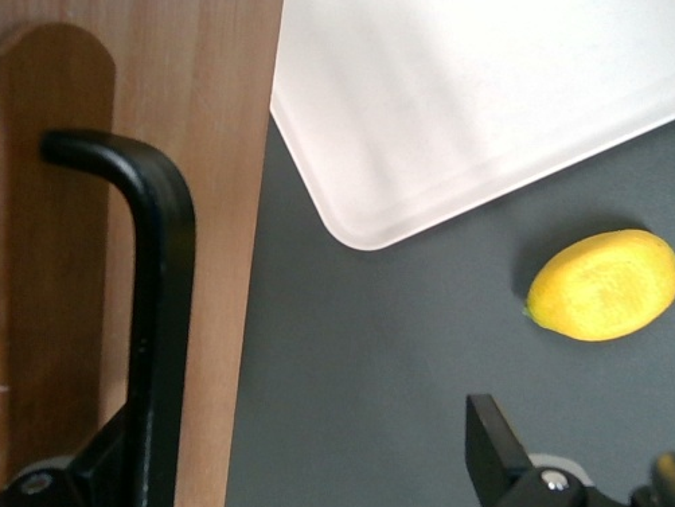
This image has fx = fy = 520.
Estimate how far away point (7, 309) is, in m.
0.113
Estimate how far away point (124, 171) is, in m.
0.102
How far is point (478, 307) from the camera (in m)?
0.351
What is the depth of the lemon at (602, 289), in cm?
29.2
